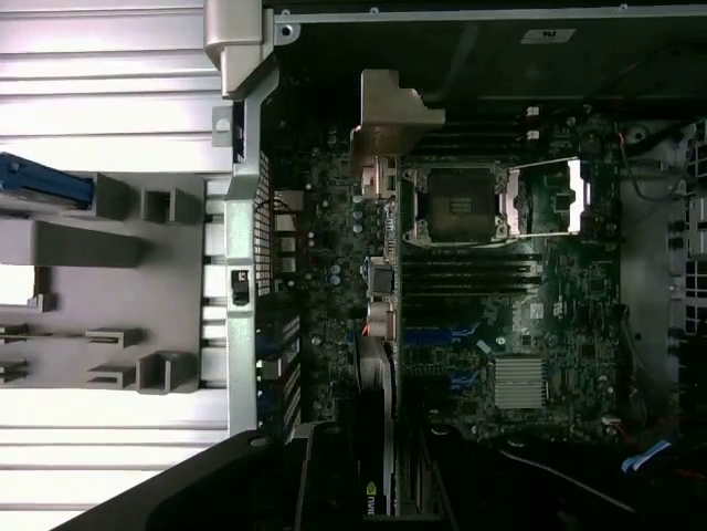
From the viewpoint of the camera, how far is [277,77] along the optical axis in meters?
0.260

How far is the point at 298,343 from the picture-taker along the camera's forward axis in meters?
0.385

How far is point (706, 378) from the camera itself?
31.9 cm

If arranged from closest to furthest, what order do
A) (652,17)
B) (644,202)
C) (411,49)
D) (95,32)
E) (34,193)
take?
(652,17), (411,49), (34,193), (644,202), (95,32)

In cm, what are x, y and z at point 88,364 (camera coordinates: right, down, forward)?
(-25.2, 9.0, 41.3)

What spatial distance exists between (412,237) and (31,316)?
1.216 feet

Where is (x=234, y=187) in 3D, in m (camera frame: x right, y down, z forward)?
(-0.068, -0.048, 0.253)

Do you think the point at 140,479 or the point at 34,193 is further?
the point at 140,479

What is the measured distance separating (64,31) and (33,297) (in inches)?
10.24

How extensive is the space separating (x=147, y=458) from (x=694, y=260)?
1.768 feet

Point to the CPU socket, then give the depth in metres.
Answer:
(462, 205), 0.388 metres

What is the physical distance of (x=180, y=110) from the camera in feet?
1.367

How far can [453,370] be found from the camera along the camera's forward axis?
39.0 centimetres

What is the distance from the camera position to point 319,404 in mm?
393

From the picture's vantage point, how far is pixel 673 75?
32.6 centimetres

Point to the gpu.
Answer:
[379,292]

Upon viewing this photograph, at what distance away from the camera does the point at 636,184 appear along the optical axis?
0.365m

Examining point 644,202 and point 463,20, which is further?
point 644,202

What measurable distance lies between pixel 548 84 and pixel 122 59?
39.5 cm
